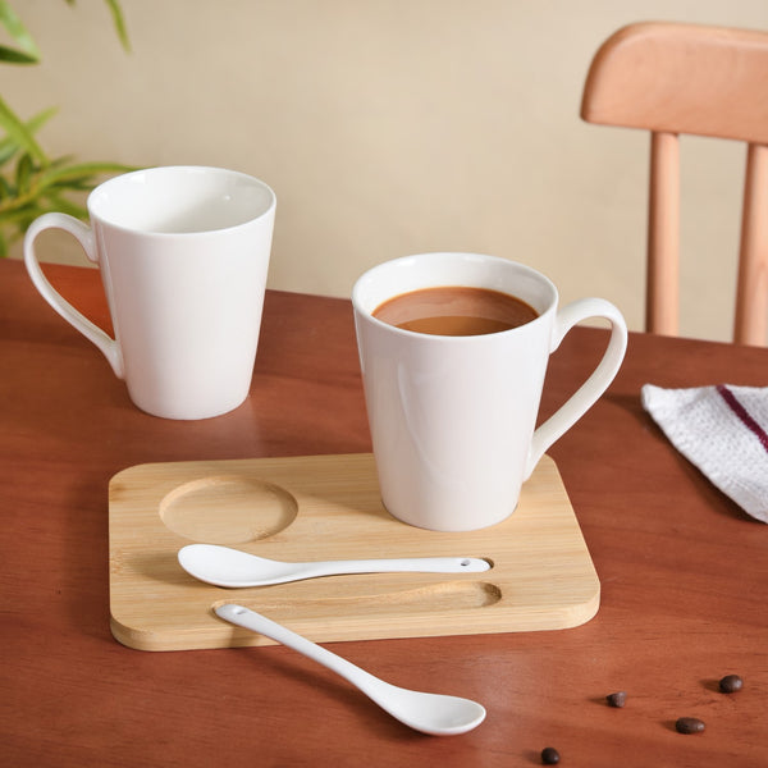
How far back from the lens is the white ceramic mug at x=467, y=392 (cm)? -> 69.6 cm.
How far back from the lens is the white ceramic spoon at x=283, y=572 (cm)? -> 70.4 cm.
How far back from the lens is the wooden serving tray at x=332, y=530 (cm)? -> 73.5 cm.
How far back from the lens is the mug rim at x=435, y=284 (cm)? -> 76.2 cm.
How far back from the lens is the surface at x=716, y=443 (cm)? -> 81.2 cm.
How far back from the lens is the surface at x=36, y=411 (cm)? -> 85.0 cm.
